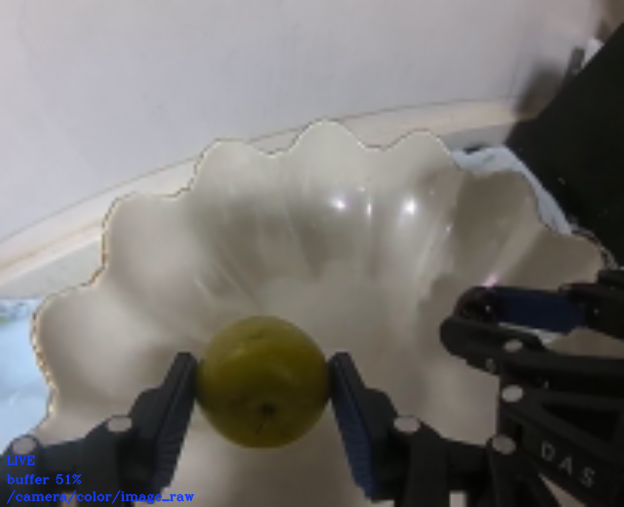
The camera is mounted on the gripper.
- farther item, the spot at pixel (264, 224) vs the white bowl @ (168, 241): the spot at pixel (264, 224)
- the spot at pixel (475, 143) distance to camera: 273 mm
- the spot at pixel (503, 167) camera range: 234 mm
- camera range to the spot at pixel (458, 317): 143 mm
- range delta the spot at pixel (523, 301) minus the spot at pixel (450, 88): -104 mm
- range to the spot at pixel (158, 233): 152 mm
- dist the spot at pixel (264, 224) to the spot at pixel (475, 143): 216 mm
